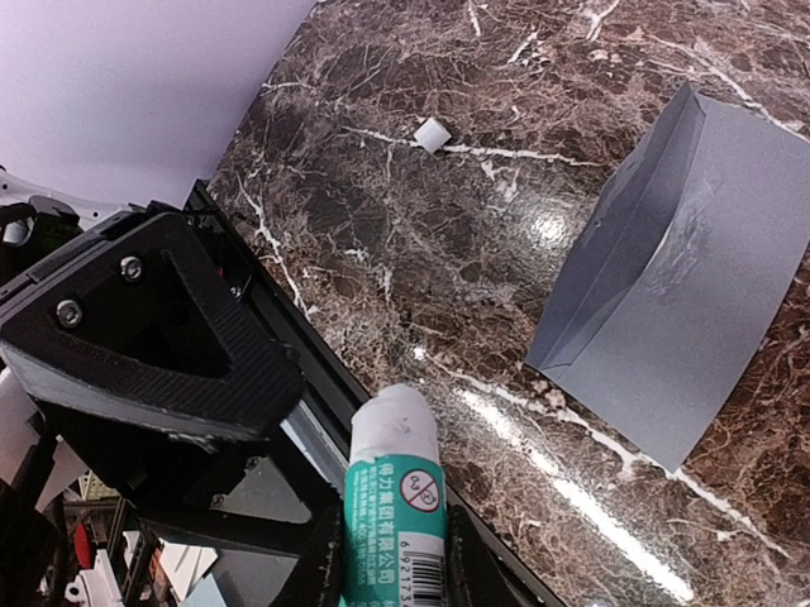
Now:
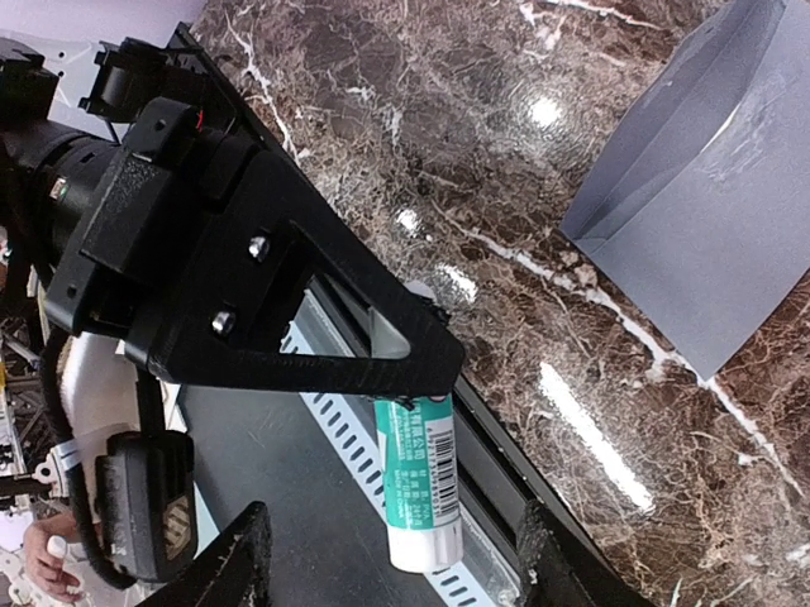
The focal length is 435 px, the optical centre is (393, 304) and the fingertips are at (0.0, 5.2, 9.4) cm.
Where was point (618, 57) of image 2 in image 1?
[565, 199]
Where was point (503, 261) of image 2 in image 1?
[484, 395]
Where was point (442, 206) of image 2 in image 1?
[430, 352]
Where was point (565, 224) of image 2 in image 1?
[530, 356]
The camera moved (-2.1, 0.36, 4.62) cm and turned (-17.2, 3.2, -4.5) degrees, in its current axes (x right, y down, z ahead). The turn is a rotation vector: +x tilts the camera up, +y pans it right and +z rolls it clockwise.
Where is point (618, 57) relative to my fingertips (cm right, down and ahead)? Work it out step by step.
Match in image 1: (565, 199)
Lens distortion: too large to triangulate
Depth by eye ≈ 20.3 cm
Right of the camera ≈ 13.2 cm
Down from the camera ≈ -14.5 cm
From the fingertips = (right, down, depth) - fingertips = (13.2, -14.5, 20.3) - (0.0, 5.2, 9.4) = (13.2, -19.7, 10.9) cm
Would closing now pinch that exact spot? no
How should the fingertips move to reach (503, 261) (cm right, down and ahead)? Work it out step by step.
Match in image 1: (484, 395)
Lens distortion: small
Without the rotation = (484, 395) rotated by (17.2, -3.2, 4.5) degrees = (455, 269)
Disparity in x = 455 - 503 = -48 px
Pixels from centre = 455 - 393 = 62 px
Depth = (focal length · move right - pixels from centre · move ahead) / disparity = (435 · (-2.1) - 62 · 4.62) / (-48) = (-913.5 - 286.44) / (-48) = -1199.94 / (-48) = 25.0 cm
Right of the camera ≈ 6.5 cm
Down from the camera ≈ -2.6 cm
From the fingertips = (right, down, depth) - fingertips = (6.5, -2.6, 25.0) - (0.0, 5.2, 9.4) = (6.5, -7.8, 15.6) cm
Would closing now pinch that exact spot? no
